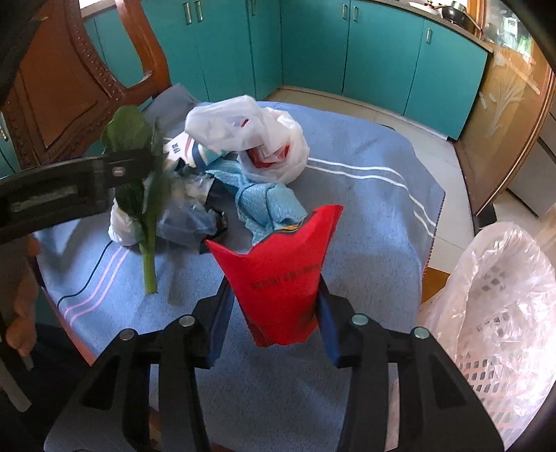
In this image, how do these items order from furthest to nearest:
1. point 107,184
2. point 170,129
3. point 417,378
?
1. point 170,129
2. point 107,184
3. point 417,378

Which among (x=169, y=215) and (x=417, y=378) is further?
(x=169, y=215)

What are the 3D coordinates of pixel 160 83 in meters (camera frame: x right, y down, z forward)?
(-0.206, -0.255, 0.278)

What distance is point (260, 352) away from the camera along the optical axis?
123mm

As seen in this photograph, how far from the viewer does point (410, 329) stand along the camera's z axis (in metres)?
0.119

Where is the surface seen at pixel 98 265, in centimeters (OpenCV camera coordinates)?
(-18.9, 4.2, 16.7)

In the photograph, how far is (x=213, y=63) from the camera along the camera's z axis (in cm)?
68.4

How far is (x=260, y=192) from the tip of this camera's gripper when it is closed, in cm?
6.9

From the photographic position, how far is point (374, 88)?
1018 millimetres

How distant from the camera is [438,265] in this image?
594mm

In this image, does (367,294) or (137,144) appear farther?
(367,294)

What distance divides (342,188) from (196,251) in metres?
0.144

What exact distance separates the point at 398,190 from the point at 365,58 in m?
1.250

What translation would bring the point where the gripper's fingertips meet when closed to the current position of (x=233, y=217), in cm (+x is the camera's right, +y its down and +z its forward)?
(-3.8, -4.4, 5.7)

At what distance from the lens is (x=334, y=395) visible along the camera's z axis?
102 mm

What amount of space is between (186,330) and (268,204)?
0.108m

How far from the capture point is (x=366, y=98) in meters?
1.107

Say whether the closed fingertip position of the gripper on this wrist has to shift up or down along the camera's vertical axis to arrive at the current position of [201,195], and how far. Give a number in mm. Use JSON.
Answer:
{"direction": "up", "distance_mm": 60}

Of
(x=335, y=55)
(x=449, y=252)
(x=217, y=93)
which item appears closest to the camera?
(x=449, y=252)

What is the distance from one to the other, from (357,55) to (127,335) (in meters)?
1.442

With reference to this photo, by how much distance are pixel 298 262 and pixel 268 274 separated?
15mm

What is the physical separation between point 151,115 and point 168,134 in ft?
0.217

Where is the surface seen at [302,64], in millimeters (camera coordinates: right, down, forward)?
(177, -1050, 1088)

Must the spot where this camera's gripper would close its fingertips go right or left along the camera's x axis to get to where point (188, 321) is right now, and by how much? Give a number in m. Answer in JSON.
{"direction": "left", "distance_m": 0.035}

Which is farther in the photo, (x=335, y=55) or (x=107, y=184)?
(x=335, y=55)

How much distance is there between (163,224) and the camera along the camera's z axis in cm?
14.9

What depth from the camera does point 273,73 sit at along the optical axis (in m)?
1.112
